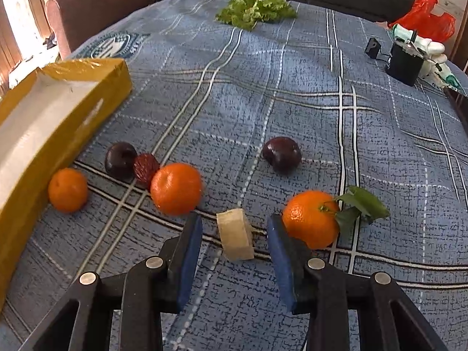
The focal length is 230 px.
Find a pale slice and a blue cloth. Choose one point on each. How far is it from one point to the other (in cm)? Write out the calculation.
Pale slice: at (235, 235), depth ≈ 11.8 cm
Blue cloth: at (402, 165), depth ≈ 15.7 cm
Difference in the image plane ≈ 15.1 cm
Depth difference = 15.7 − 11.8 = 3.9 cm
Distance = √(difference in the image plane² + depth difference²) = √(15.1² + 3.9²) = 15.6 cm
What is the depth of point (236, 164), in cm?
17.6
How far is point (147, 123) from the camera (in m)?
0.208
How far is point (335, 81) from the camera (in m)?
0.211
